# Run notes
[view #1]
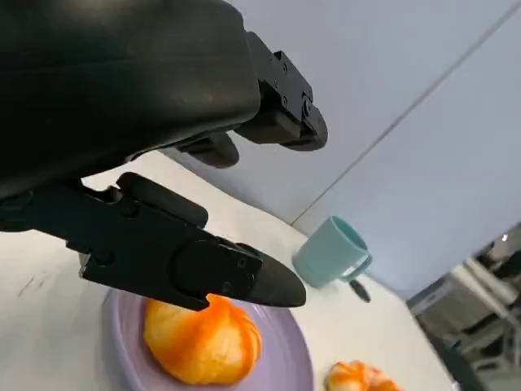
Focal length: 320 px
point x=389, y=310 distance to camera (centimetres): 65.7
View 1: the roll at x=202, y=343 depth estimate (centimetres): 22.6
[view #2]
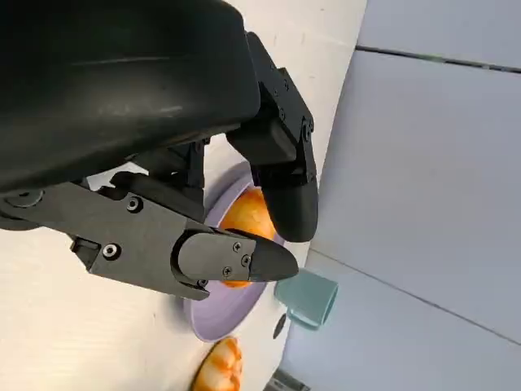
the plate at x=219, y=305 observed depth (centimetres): 37.8
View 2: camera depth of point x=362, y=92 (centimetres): 55.2
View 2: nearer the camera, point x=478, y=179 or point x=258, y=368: point x=478, y=179
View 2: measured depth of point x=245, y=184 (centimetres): 30.1
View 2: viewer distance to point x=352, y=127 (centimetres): 57.9
